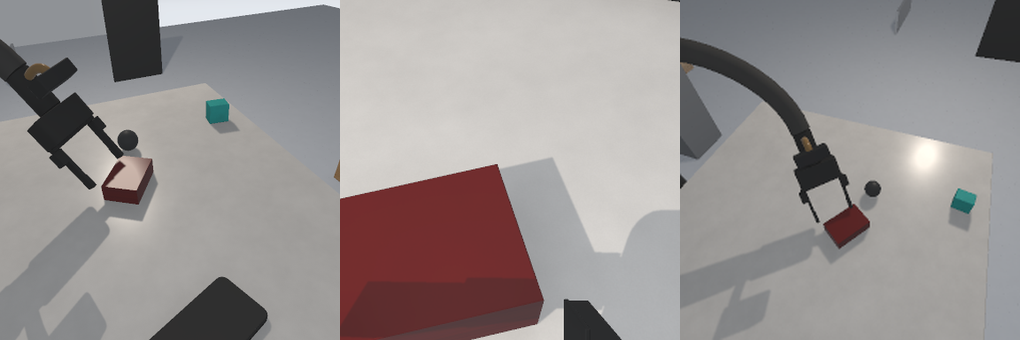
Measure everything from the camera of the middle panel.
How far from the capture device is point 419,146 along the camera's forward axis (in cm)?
23.5

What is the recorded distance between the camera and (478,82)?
26.4cm

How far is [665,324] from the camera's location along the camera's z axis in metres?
0.188

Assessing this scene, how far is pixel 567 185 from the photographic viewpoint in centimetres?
22.4

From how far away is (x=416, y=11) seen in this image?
0.304 m

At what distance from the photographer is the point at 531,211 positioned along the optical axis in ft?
0.705

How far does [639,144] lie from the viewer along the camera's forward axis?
24.0 cm

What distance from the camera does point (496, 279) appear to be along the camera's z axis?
16.2cm
